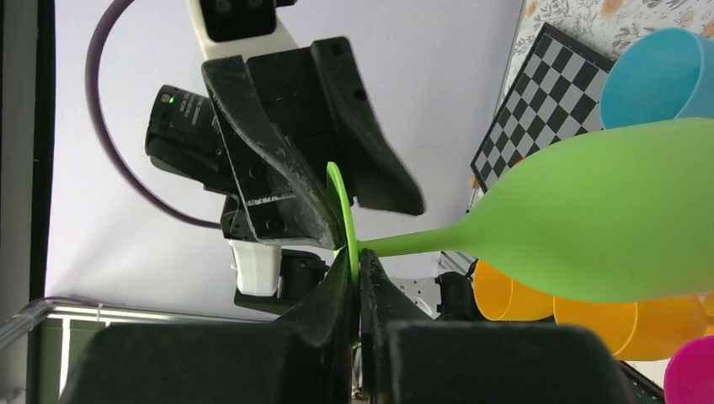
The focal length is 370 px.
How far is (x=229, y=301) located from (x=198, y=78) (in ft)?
1.750

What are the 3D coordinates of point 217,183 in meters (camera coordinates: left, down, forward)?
(0.119, -0.019, 0.303)

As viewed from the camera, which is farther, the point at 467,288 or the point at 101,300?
the point at 101,300

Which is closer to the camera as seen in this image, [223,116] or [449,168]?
[223,116]

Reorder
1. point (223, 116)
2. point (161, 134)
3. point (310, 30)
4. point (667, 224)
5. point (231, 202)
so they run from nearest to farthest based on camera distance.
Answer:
1. point (667, 224)
2. point (223, 116)
3. point (161, 134)
4. point (231, 202)
5. point (310, 30)

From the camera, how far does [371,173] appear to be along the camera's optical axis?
0.597 feet

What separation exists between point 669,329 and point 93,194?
996 mm

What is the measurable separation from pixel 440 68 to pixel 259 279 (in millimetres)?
650

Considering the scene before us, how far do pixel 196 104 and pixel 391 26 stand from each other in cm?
66.9

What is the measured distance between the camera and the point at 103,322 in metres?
0.854

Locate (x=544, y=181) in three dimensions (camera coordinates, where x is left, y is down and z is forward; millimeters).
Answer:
(-73, -10, 144)

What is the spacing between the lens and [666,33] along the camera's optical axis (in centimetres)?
27.1

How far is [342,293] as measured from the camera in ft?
0.301

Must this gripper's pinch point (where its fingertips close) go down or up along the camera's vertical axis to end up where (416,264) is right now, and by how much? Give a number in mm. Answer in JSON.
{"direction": "down", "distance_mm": 138}

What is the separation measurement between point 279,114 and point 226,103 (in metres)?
0.035

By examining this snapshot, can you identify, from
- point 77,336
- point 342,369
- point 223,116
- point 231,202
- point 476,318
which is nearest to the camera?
point 342,369

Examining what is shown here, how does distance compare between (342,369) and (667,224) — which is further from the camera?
(667,224)

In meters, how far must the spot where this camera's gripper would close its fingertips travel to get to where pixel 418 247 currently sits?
0.025

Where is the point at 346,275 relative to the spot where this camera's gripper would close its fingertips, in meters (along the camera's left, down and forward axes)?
(0.003, 0.002, -0.044)

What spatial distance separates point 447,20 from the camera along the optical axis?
0.833m

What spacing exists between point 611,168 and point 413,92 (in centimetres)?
76.6

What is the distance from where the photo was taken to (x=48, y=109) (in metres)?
0.765

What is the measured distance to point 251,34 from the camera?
219 millimetres

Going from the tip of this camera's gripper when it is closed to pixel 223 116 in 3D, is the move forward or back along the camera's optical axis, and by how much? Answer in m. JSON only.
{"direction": "forward", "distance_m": 0.041}

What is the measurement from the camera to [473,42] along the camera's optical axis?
2.804 feet

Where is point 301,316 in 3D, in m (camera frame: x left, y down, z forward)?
(0.013, 0.023, 0.077)

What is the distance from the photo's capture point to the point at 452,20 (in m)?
0.835
